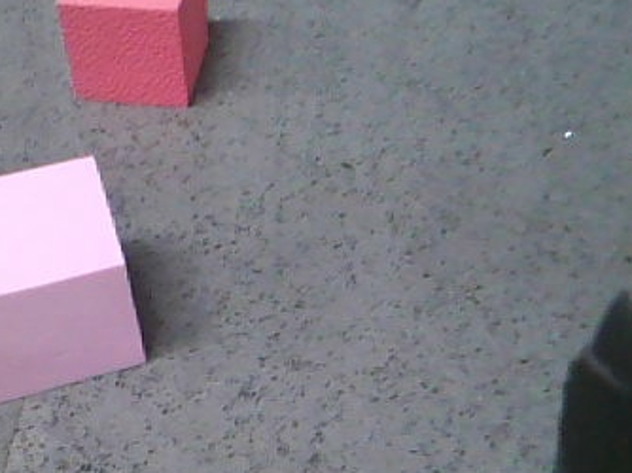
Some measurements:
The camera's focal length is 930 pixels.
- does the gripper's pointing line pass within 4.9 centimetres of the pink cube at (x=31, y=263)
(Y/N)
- N
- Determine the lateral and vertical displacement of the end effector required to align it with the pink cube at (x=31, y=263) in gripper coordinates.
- left: 7.3 centimetres, then down: 6.7 centimetres
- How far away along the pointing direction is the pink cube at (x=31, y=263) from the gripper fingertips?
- approx. 19.3 centimetres
